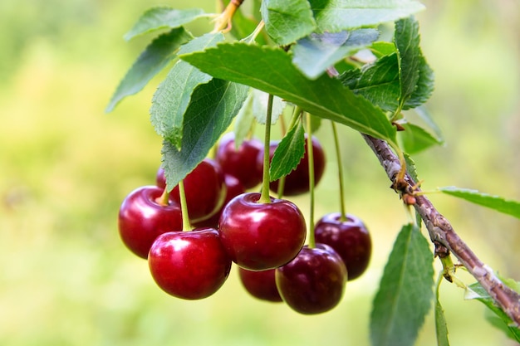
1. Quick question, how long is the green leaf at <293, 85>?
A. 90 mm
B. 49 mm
B. 49 mm
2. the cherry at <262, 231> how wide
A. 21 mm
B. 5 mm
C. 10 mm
A. 21 mm
